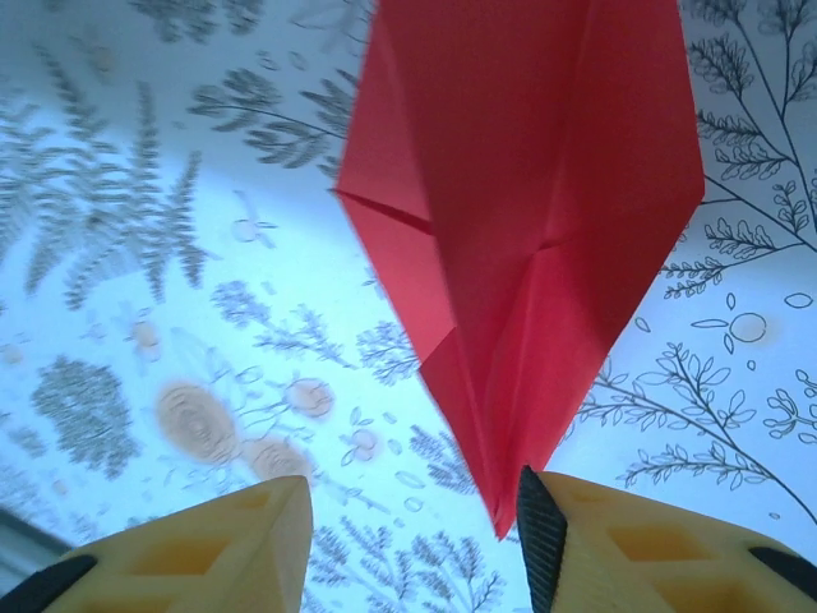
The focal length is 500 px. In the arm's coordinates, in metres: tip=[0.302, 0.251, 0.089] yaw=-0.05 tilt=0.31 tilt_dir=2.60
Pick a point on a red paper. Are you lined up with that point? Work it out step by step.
Red paper: pixel (520, 184)
Where the gripper would land: (462, 386)
Error right in the picture ≈ 0.013 m
Error up in the picture ≈ 0.054 m
Picture right, in the arm's axes = (cos(yaw), sin(yaw)) = (cos(-0.05), sin(-0.05)) = (0.999, -0.050)
Picture up, in the arm's axes = (-sin(yaw), cos(yaw)) = (0.050, 0.999)
Move = error right × picture right + error up × picture up = 0.013 × (0.999, -0.050) + 0.054 × (0.050, 0.999) = (0.016, 0.053) m
New position = tip + move = (0.302, 0.251) + (0.016, 0.053) = (0.318, 0.304) m
Length of the move = √(0.016² + 0.053²) = 0.055 m
Lined up (within 0.02 m)? 0.055 ≥ 0.02, so no
